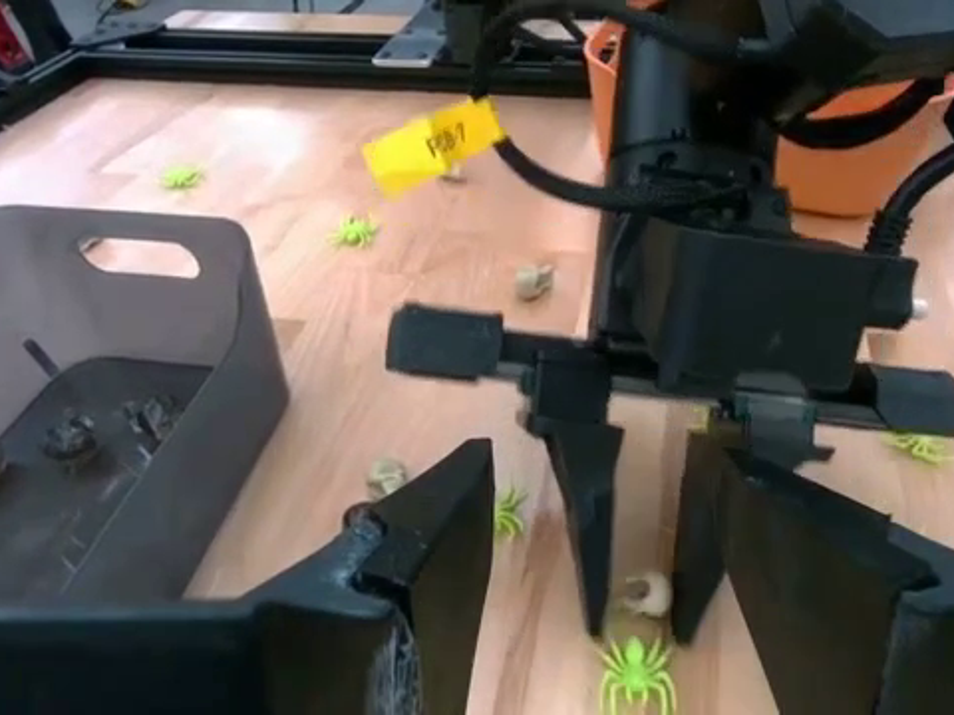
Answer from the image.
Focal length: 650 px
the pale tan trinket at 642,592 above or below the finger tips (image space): Below.
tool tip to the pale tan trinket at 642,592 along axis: 8.6cm.
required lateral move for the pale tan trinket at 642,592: Right.
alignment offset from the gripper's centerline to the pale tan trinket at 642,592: Right 2.7cm, down 9.5cm.
